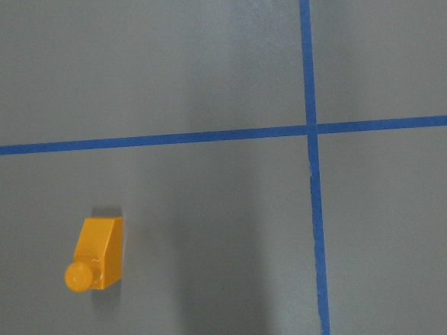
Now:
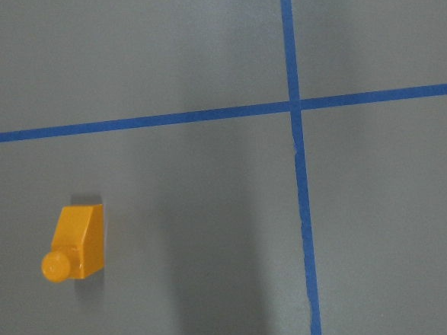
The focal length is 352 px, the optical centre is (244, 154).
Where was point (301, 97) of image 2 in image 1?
[318, 122]
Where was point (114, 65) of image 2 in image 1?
[140, 85]
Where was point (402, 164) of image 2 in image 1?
[413, 190]
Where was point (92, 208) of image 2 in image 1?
[113, 220]
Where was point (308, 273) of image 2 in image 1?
[319, 292]
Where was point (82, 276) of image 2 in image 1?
[102, 287]
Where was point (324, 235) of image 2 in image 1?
[336, 255]
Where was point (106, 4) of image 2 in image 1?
[134, 27]
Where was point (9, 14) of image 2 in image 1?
[41, 32]
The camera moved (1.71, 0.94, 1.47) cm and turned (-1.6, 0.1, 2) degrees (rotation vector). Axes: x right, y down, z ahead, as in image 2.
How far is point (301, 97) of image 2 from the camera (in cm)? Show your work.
Match in image 1: (318, 122)
Lens distortion: small
Corrected for the turn = (318, 122) rotated by (1.6, -0.1, -2) degrees = (316, 110)
Shift in x = 316 - 301 = 15 px
Pixels from centre = 316 - 244 = 72 px
Depth = (focal length * move right - pixels from centre * move ahead) / shift = (352 * 1.71 - 72 * 1.47) / 15 = (601.92 - 105.84) / 15 = 496.08 / 15 = 33.1 cm
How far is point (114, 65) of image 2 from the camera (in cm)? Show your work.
Match in image 1: (140, 85)
Lens distortion: small
Corrected for the turn = (140, 85) rotated by (1.6, -0.1, -2) degrees = (136, 78)
Shift in x = 136 - 114 = 22 px
Pixels from centre = 136 - 244 = -108 px
Depth = (focal length * move right - pixels from centre * move ahead) / shift = (352 * 1.71 - (-108) * 1.47) / 22 = (601.92 - (-158.76)) / 22 = 760.68 / 22 = 34.6 cm
